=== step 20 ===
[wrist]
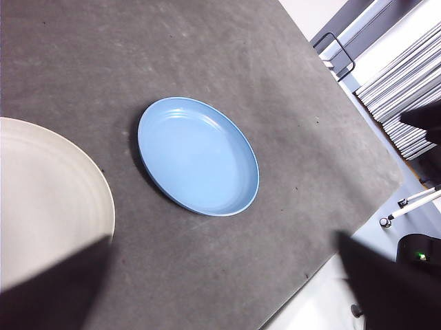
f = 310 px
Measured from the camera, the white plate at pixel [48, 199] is 12.6 inches away.
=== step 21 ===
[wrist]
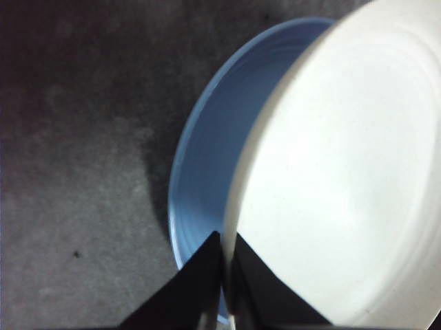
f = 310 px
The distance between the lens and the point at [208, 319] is 3.5 inches.
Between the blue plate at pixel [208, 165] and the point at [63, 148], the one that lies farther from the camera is the blue plate at pixel [208, 165].
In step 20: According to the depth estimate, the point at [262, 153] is 22.5 inches from the camera.
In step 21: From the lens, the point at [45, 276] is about 6.0 inches away.
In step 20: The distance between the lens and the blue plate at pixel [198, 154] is 18.3 inches.
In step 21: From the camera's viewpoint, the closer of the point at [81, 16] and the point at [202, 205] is the point at [81, 16].
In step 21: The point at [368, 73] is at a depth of 5.6 inches.
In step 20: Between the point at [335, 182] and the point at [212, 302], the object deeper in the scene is the point at [335, 182].
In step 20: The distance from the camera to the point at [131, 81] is 18.6 inches.
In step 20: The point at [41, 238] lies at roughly 11.7 inches from the camera.
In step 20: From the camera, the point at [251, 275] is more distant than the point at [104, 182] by 2.6 inches.
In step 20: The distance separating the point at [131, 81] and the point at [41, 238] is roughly 10.4 inches.
